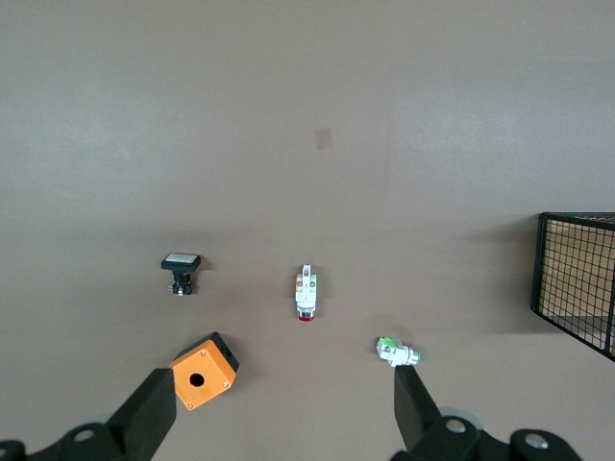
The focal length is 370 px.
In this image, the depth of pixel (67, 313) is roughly 0.594 m.
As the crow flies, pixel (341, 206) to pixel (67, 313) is 0.470 m.
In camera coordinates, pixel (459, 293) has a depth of 0.578 m.
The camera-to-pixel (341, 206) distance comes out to 0.560 m.
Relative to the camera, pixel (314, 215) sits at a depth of 0.563 m.
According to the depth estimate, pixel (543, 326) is 0.585 m from the camera.
